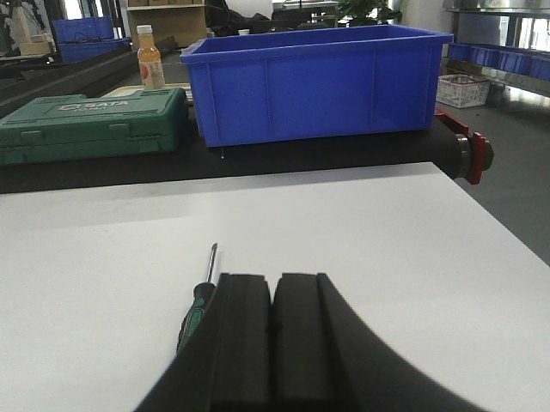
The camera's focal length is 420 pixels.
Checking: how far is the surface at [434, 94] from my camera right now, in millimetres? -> About 792 mm
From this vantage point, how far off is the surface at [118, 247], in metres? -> About 0.575 m
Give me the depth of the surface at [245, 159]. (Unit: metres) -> About 0.792 m
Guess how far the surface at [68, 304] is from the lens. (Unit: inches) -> About 18.6 in
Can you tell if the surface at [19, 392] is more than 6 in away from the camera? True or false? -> True
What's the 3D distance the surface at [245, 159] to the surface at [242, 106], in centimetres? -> About 9.6 cm
